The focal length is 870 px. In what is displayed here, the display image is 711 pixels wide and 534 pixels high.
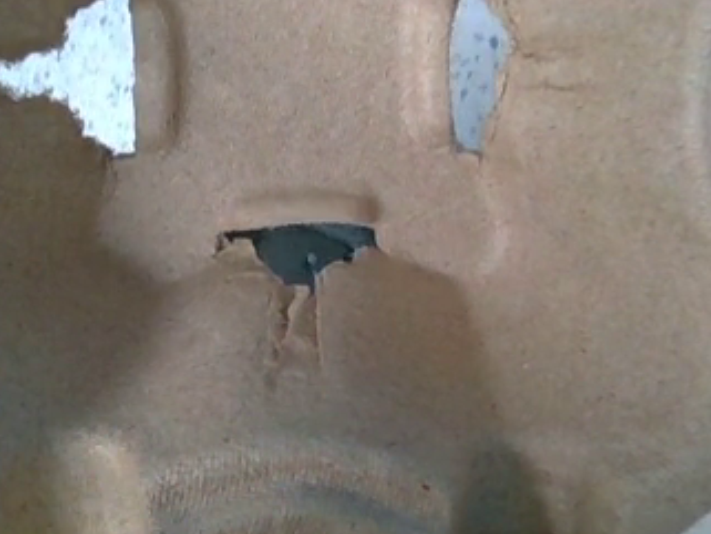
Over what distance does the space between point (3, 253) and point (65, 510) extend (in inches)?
1.13

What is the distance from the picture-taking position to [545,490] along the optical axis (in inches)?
3.58

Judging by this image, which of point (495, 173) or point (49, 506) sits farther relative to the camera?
point (495, 173)

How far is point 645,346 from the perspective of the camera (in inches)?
3.54

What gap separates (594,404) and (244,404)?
0.037 meters

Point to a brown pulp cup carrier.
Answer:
(291, 142)

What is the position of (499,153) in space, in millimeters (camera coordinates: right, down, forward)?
(18, -14, 111)

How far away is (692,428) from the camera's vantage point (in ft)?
0.278

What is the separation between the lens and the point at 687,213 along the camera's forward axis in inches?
3.30

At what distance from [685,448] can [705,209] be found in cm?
2.3

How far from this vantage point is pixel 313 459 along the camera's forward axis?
0.083 m

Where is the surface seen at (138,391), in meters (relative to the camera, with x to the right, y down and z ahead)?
(-0.024, 0.014, 0.093)

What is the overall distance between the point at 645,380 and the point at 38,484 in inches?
2.49

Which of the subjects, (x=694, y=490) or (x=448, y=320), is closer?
(x=694, y=490)

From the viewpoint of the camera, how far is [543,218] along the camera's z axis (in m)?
0.103

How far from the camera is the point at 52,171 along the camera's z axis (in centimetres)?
10.0

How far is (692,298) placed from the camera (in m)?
0.086
